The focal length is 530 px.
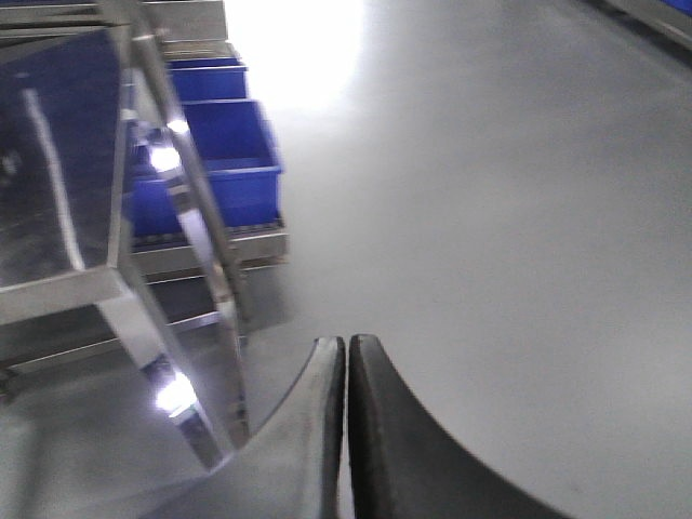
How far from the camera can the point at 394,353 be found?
4.209 ft

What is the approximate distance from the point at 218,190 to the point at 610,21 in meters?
2.104

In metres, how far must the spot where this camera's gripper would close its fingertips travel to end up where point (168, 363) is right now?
0.501

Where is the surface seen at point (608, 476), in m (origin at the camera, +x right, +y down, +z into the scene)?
(0.521, 0.463, 1.061)

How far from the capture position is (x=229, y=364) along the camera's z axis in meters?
1.286

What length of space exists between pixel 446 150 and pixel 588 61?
2.801 ft

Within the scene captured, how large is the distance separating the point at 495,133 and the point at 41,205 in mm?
1641

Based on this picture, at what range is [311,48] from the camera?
2497 mm

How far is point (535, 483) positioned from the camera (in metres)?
1.064

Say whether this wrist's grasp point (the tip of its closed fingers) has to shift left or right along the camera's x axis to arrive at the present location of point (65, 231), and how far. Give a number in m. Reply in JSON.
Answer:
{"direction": "left", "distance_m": 0.250}

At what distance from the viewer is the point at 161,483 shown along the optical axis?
1157 millimetres

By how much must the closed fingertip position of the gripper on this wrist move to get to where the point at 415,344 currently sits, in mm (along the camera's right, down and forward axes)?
(175, 221, 1184)

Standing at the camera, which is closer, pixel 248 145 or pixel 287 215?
pixel 248 145

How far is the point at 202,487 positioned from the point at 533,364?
1.291 m

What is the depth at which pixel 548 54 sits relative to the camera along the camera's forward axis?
226.2 centimetres

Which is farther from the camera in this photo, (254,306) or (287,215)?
(287,215)

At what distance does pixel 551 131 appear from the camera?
1.871m

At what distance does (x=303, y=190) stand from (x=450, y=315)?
0.667 metres

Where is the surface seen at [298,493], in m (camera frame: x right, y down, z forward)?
(-0.005, 0.029, 0.062)

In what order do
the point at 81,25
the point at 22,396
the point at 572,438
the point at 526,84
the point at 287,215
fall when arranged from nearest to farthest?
the point at 81,25 → the point at 572,438 → the point at 22,396 → the point at 287,215 → the point at 526,84

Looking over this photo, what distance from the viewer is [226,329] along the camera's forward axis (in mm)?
1196

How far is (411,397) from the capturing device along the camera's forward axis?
0.088 meters

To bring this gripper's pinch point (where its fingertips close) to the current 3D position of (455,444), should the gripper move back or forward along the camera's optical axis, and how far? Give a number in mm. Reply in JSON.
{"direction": "back", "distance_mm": 46}

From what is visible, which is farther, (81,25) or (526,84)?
(526,84)

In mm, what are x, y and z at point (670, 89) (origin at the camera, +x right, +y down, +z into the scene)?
(1213, -568, 1995)

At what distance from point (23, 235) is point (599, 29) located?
2.547m

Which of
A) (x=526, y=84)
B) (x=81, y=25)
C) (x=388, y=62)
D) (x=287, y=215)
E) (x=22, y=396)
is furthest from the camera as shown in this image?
(x=388, y=62)
